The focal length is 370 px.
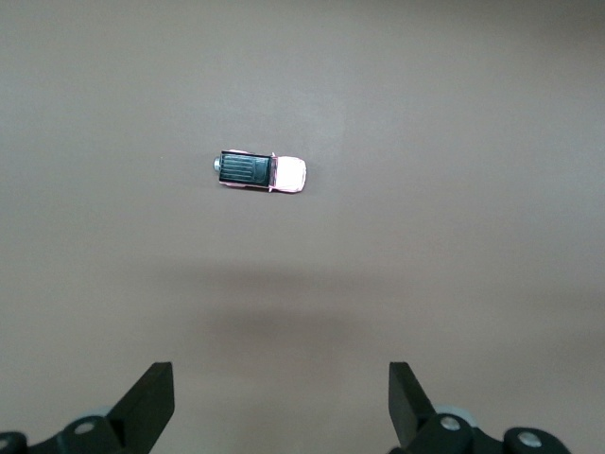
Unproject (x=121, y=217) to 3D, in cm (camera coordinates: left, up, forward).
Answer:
(28.0, 2.1, 55.5)

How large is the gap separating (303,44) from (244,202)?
248 mm

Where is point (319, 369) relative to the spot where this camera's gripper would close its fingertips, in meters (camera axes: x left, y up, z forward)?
(-0.033, -0.164, 0.433)

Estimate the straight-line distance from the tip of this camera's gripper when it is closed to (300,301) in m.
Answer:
0.42

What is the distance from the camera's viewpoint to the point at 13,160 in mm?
536

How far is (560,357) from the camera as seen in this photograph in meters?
0.62

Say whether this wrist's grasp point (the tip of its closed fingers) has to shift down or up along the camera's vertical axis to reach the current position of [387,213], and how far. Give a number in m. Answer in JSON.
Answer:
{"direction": "up", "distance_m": 0.090}

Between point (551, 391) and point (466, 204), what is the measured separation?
1.189 ft

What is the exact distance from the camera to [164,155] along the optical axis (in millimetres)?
546

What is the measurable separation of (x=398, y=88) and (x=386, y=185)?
146 millimetres

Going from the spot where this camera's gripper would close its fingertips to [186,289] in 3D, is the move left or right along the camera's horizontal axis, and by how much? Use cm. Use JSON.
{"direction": "left", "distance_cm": 17.5}

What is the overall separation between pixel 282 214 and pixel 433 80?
30.4 cm

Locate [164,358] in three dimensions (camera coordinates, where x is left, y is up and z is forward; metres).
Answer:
(0.225, -0.204, 0.581)

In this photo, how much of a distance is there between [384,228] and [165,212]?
0.34m

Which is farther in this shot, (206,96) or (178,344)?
(178,344)

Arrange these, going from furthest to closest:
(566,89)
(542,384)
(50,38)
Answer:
(542,384) > (566,89) > (50,38)

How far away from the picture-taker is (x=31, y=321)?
22.27 inches

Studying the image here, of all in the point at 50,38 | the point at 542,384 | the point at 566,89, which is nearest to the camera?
the point at 50,38

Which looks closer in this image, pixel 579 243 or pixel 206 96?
pixel 206 96

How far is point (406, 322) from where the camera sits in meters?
0.59

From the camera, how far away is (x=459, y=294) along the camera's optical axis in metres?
0.59

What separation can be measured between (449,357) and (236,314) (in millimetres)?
358

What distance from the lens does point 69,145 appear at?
21.18 inches

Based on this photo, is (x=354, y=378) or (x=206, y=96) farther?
(x=354, y=378)

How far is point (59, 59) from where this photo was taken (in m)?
0.52

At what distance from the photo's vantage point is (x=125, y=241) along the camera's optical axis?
559 millimetres

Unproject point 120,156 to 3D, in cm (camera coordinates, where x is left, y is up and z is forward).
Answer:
(27.6, 11.1, 54.4)
